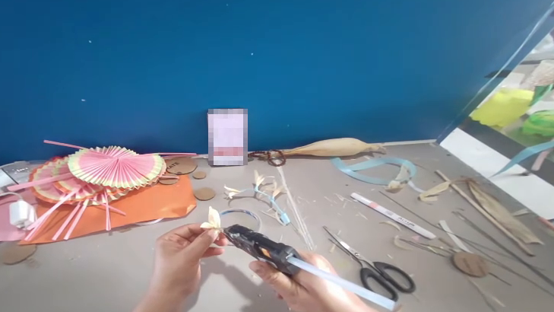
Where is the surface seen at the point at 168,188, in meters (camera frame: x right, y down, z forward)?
(-0.211, 0.084, 0.443)

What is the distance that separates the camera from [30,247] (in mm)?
299

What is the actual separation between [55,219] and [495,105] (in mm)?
864

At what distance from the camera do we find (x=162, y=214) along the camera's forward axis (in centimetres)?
38.4

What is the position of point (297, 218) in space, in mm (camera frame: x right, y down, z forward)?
(32, 143, 428)

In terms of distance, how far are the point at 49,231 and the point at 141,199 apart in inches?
6.43

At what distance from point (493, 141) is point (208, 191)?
58.6 cm

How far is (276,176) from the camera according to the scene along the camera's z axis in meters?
0.52

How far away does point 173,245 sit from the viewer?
0.856 ft

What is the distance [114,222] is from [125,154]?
186mm

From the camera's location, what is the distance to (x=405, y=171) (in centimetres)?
57.1

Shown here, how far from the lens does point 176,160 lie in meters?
0.52

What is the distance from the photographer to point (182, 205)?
409mm

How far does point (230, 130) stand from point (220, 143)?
41 millimetres

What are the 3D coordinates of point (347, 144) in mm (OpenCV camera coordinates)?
(140, -29, 573)

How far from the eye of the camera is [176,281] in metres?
0.23

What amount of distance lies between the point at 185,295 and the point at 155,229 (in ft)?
0.55

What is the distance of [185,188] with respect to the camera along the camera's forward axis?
1.485 ft
